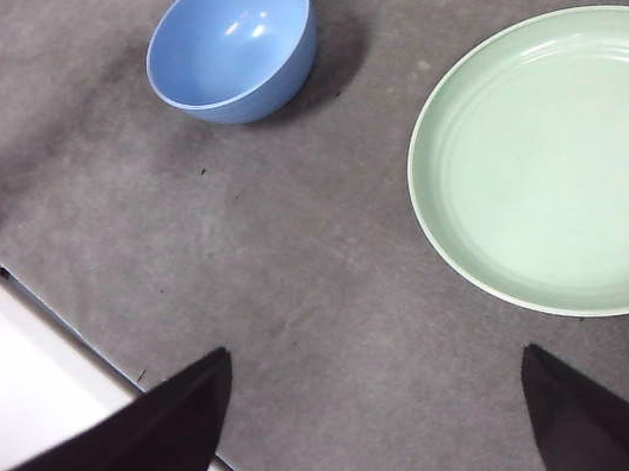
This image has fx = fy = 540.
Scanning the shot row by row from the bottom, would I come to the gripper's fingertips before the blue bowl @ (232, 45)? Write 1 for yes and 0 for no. 1
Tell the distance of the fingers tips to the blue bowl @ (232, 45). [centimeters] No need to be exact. 40 centimeters
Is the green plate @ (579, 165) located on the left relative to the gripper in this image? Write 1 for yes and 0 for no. 0
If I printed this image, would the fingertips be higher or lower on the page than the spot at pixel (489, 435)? higher
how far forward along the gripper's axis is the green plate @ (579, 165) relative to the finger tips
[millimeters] 217 millimeters
